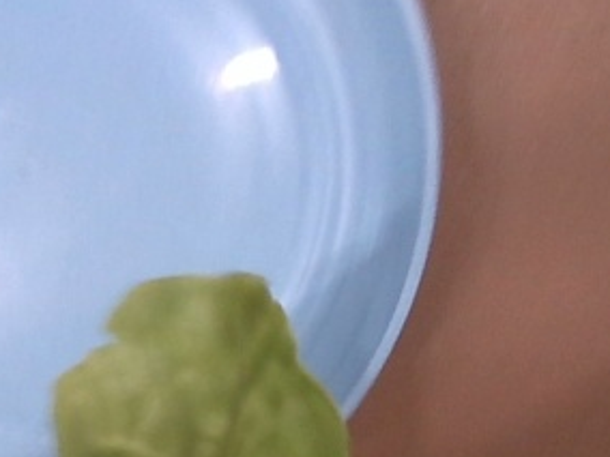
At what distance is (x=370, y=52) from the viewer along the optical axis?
200 mm

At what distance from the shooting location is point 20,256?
0.210 metres

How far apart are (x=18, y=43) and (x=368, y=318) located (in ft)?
0.364

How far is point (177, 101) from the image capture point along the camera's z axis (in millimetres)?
211

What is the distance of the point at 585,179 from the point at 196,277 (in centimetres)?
12.1

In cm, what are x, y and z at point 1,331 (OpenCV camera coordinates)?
(-8.0, 2.7, 21.0)

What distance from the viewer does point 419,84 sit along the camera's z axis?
0.197 m

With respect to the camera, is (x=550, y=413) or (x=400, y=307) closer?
(x=400, y=307)

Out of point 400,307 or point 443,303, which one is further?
point 443,303

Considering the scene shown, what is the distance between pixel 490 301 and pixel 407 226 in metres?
0.036

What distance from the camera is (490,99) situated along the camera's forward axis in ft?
0.726

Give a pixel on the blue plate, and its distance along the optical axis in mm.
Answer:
(24, 104), 210 mm

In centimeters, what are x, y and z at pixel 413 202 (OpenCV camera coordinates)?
(2.4, -0.5, 20.0)

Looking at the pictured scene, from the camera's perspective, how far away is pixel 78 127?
0.689 feet

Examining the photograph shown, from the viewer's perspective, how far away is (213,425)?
131 mm

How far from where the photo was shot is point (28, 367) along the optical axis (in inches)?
8.26

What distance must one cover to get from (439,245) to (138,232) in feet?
0.252
